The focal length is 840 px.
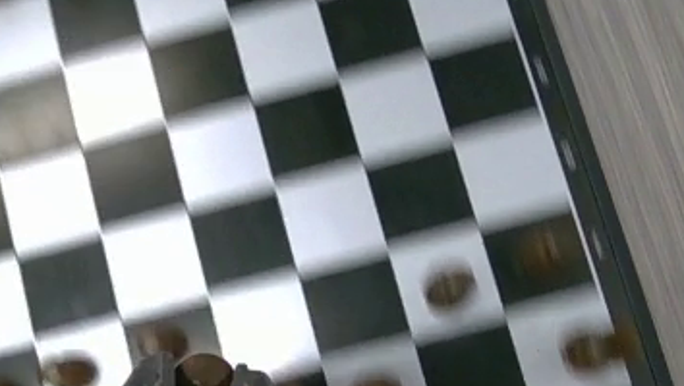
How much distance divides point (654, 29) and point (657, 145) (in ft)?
0.144

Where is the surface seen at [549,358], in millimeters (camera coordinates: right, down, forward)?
(68, 55, 285)

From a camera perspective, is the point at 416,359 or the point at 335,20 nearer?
the point at 416,359

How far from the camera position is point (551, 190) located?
299 mm

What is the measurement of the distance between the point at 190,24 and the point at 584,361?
180 mm

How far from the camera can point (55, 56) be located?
303 millimetres

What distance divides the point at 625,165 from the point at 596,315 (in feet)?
0.201

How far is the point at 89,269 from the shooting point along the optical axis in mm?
284

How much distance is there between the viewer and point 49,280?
0.926 ft

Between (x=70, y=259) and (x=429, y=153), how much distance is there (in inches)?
5.16

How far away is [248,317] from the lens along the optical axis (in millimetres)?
283

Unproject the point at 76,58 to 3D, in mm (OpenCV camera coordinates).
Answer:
(-98, -49, 303)

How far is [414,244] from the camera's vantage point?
292 mm

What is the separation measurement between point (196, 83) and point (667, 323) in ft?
0.610

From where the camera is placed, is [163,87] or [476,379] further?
[163,87]

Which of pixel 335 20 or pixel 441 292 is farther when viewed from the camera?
pixel 335 20

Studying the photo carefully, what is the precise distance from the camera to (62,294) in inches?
11.08

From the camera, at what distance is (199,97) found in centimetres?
30.2

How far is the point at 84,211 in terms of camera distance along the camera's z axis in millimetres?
289

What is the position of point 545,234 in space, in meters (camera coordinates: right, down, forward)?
(0.067, 0.015, 0.295)
